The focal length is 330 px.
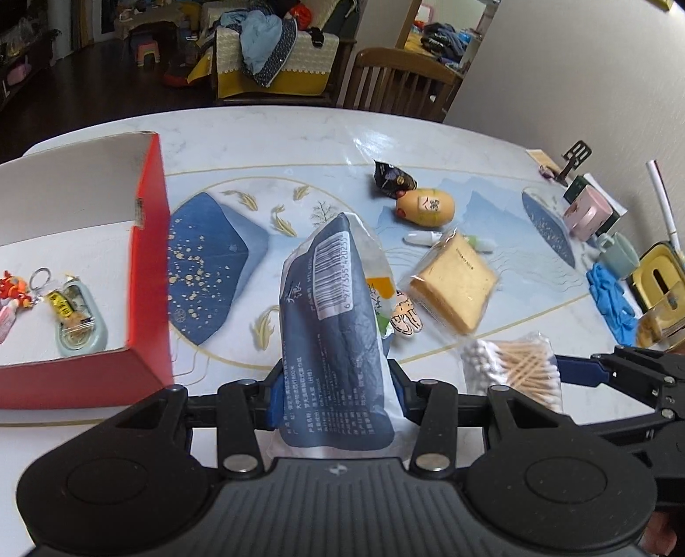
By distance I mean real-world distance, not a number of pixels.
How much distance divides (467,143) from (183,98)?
6.582 feet

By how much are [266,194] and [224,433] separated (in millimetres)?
341

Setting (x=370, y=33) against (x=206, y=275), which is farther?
(x=370, y=33)

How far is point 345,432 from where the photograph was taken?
0.098 metres

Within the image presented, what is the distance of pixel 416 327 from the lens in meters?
0.291

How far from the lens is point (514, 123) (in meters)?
0.899

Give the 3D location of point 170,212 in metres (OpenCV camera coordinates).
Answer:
(-0.188, -0.073, 0.319)

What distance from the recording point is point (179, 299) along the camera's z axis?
0.270 meters

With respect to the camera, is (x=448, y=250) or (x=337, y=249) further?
(x=448, y=250)

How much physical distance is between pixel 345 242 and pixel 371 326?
0.109ft

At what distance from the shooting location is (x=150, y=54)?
2.122 metres

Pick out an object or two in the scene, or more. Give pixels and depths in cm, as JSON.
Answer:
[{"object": "red box", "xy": [148, 268], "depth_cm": 20.0}, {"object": "marble table", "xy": [262, 136], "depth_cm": 44.8}, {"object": "blue packet", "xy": [336, 329], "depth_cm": 10.9}]

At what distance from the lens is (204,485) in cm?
4.9

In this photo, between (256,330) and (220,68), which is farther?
(220,68)

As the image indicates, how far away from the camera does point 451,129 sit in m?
0.654

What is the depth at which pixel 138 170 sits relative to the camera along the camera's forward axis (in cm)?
25.8

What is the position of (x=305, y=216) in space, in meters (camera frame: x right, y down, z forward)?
(-0.042, -0.071, 0.370)

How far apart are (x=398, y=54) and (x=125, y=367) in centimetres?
118.3
